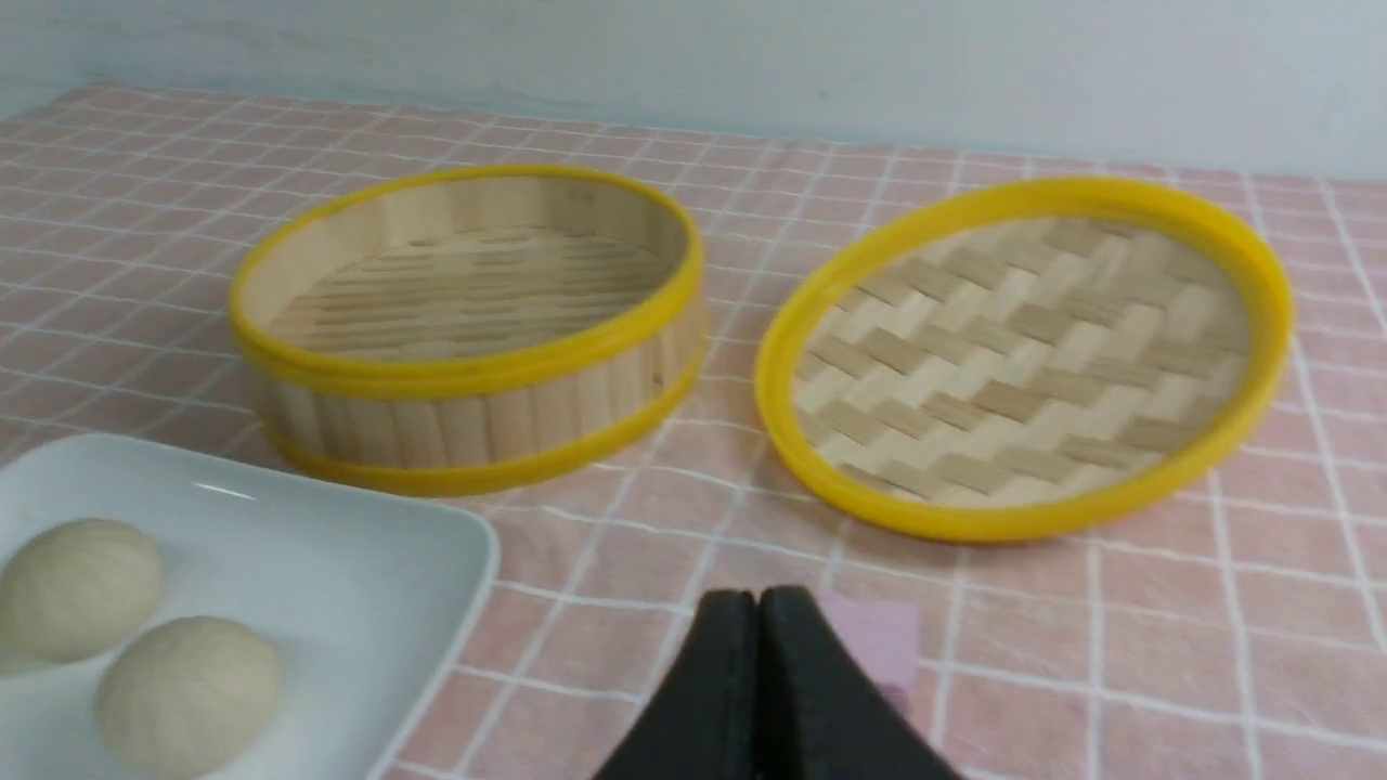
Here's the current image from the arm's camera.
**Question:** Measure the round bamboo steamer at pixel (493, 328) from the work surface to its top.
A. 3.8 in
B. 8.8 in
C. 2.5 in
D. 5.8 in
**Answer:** C

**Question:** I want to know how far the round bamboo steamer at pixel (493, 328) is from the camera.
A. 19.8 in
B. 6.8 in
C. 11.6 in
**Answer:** A

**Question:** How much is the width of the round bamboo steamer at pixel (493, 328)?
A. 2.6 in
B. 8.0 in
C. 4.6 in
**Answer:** B

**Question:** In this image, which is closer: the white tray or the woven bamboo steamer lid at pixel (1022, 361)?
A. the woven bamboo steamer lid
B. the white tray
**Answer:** B

